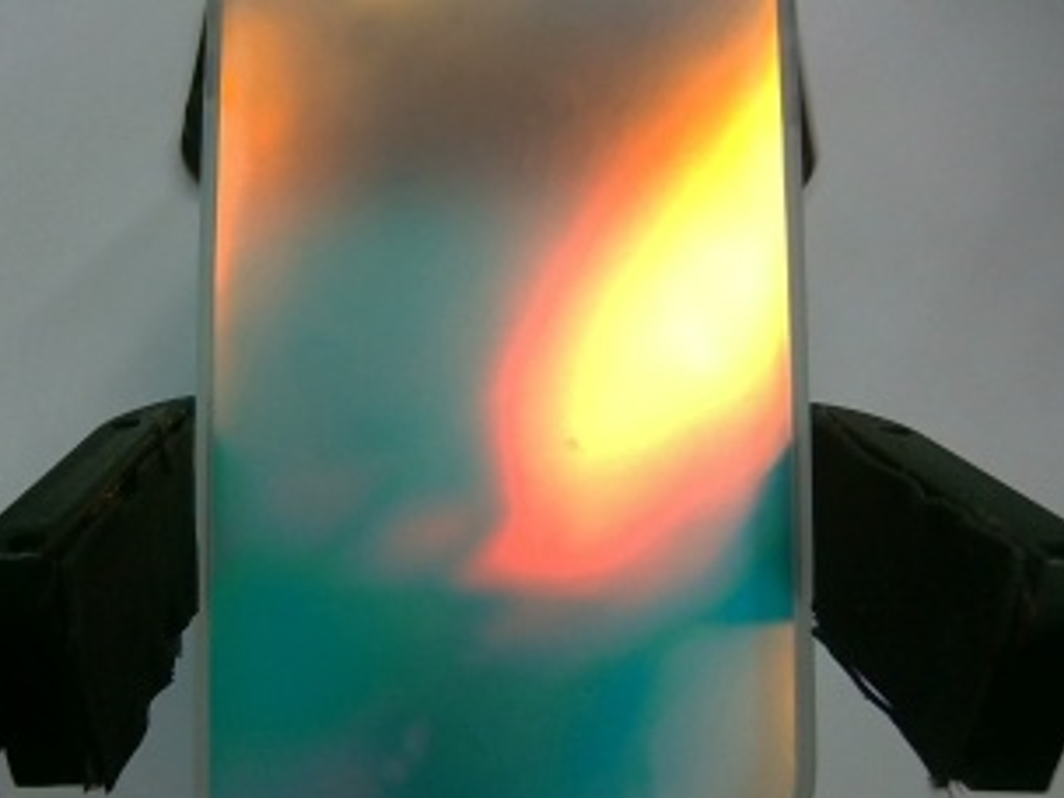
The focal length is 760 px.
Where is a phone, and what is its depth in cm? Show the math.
Location: (502, 421)
Edges: (208, 419), (803, 419)
Apparent span = 803 - 208 = 595 px
Physical span ≈ 6.5 cm
Depth = focal length × physical span / apparent span = 760 × 6.5 / 595 = 8.3 cm
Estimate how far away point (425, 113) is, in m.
0.082
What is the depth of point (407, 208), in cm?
8.2
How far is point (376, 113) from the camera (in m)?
0.082
